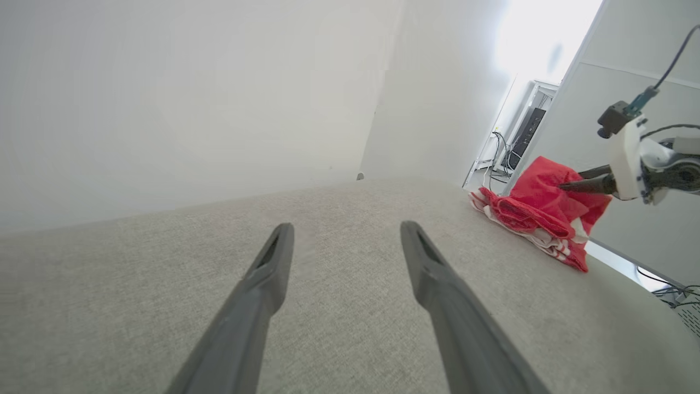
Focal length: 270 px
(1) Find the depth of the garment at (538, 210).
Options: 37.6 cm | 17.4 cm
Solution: 37.6 cm
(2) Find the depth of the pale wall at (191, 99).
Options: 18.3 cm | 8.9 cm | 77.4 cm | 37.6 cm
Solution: 37.6 cm
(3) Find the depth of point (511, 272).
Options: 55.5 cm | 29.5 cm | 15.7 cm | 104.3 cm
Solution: 29.5 cm
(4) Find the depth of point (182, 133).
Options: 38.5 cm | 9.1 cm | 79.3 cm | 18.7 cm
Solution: 38.5 cm
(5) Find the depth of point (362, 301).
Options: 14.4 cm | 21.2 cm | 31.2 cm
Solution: 21.2 cm
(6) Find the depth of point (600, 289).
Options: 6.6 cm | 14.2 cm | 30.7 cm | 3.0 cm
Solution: 30.7 cm
